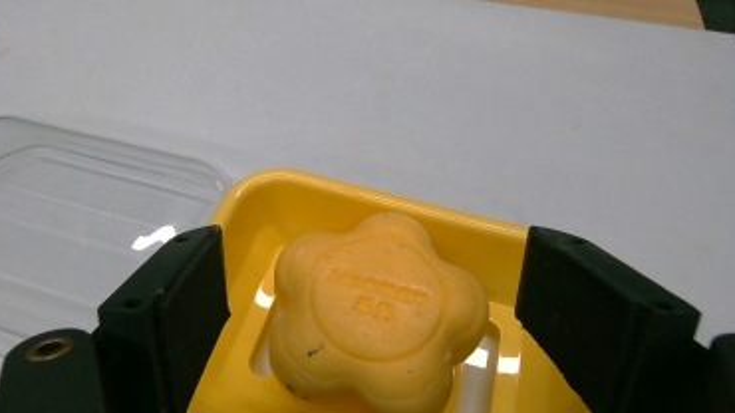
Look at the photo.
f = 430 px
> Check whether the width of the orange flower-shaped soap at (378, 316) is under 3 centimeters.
No.
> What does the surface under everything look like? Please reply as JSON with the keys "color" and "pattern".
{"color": "white", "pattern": "plain"}
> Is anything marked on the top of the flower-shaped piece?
raised lettering inside a circle
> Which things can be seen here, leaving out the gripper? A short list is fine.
flower-shaped piece, yellow tray, clear plastic piece
